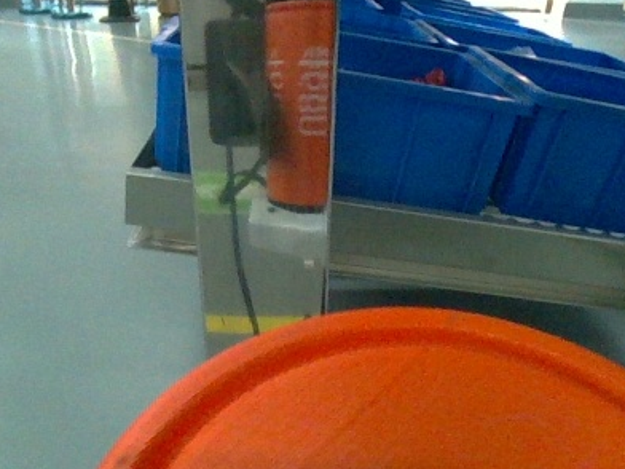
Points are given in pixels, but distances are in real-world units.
Judging from the image, how far is the point at (589, 281) from the point at (507, 102)? Round it.
28 cm

Judging from the image, how far is the point at (530, 101) from the point at (467, 131)? Round it.
8 cm

Judging from the image, how far is the point at (613, 171) from the point at (530, 289)? Round it.
19 cm

Checking: how far is the point at (613, 171) from my camera right now? Round it.
89 cm

Report the depth value at the point at (456, 123). Round it.
84 cm

Tell me the distance between the camera and the point at (507, 102). Round it.
82 cm

How far off is the point at (589, 281) from whoever took this picture? Round it.
90 cm

